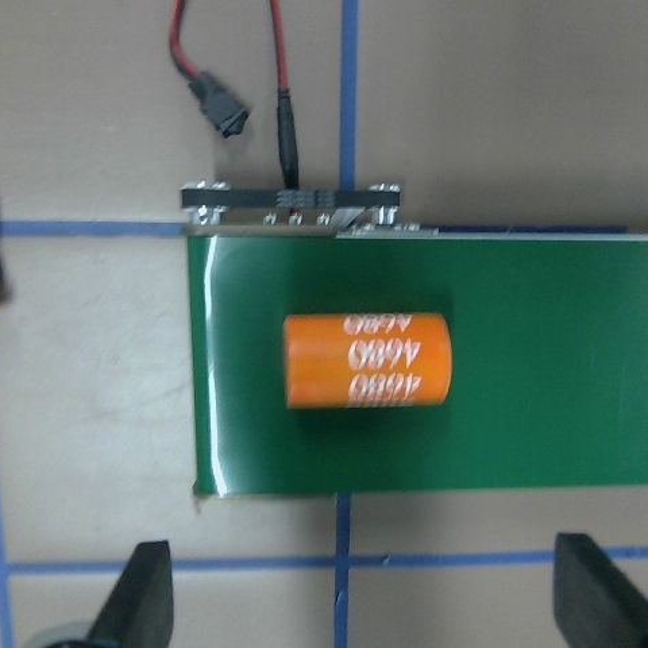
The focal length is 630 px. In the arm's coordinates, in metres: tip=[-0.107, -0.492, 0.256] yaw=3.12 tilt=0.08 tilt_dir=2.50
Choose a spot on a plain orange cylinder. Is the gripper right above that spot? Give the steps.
Plain orange cylinder: pixel (357, 358)
Where the gripper would land: (315, 394)
Gap right in the image ≈ 0.021 m
Gap up in the image ≈ 0.017 m
Image right, in the arm's axes = (cos(yaw), sin(yaw)) = (cos(3.12), sin(3.12)) = (-1.000, 0.022)
Image up, in the arm's axes = (-sin(yaw), cos(yaw)) = (-0.022, -1.000)
Move = gap right * image right + gap up * image up = 0.021 * (-1.000, 0.022) + 0.017 * (-0.022, -1.000) = (-0.021, -0.017) m
Target = tip + move = (-0.107, -0.492) + (-0.021, -0.017) = (-0.128, -0.509) m
Distance to move = sqrt((-0.021)^2 + (-0.017)^2) = 0.027 m
Lined up (within 0.02 m)? 0.027 >= 0.02, so no
